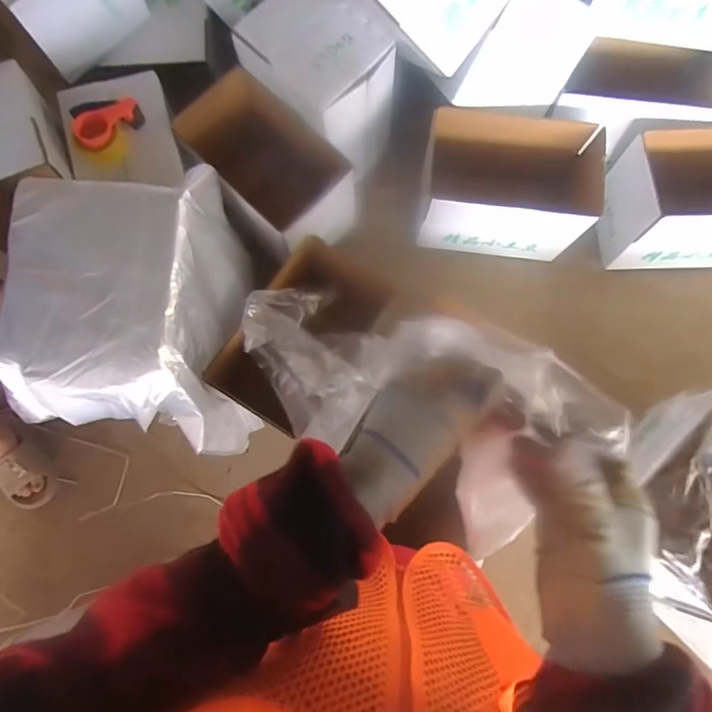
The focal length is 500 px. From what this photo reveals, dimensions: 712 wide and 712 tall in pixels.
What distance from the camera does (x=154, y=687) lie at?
0.289 meters

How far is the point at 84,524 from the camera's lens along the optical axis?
1.189 metres

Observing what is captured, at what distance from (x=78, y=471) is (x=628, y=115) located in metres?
1.584

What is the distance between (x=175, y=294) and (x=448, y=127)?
77.1 centimetres

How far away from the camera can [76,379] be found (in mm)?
814

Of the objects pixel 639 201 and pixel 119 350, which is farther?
pixel 639 201

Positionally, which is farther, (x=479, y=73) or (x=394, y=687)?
(x=479, y=73)

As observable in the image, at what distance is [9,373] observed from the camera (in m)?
0.851

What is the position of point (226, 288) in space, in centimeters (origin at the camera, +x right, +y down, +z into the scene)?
(-28.1, -14.6, 108.1)

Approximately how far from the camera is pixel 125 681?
0.912ft

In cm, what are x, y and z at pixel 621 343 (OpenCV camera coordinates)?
(73.3, -3.5, 137.7)

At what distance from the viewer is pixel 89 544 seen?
1236mm

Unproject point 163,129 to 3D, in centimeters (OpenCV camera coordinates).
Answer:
(-47.4, -55.8, 122.9)

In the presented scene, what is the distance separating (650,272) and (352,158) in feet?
2.817

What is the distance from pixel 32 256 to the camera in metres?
0.868

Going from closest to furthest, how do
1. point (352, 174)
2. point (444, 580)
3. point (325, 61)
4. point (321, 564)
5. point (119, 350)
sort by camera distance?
point (321, 564), point (444, 580), point (119, 350), point (325, 61), point (352, 174)

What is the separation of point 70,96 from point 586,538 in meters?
1.419

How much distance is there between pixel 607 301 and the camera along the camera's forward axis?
4.513ft

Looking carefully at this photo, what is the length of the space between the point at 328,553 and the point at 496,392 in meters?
0.140

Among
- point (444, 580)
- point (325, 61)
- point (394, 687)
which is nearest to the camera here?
point (394, 687)

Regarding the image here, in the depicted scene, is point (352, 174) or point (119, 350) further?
point (352, 174)

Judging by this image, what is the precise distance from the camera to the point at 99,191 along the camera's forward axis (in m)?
0.918

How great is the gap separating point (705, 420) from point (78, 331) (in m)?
1.225
